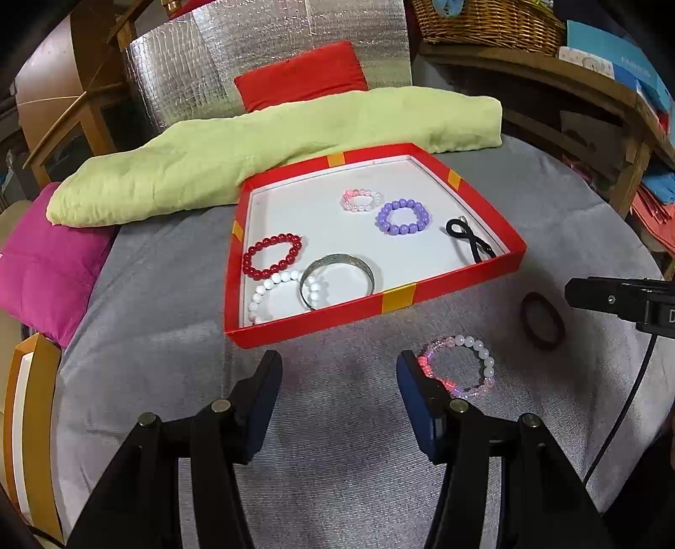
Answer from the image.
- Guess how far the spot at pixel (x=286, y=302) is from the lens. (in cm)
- 22.1 centimeters.
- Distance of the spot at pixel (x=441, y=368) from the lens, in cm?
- 16.2 centimeters.
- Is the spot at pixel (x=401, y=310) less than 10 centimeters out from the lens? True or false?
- False.
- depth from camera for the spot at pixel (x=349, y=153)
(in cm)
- 34.7 centimeters.
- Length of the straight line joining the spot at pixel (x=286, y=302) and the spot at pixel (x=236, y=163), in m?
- 0.230 meters.
